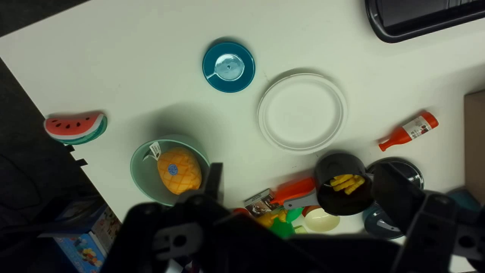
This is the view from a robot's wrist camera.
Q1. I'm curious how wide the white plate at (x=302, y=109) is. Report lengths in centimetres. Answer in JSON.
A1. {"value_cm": 17.5}

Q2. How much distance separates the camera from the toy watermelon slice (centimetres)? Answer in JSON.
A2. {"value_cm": 56.8}

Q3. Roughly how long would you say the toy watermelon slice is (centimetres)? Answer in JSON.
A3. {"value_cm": 11.6}

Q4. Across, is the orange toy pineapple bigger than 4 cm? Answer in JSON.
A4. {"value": true}

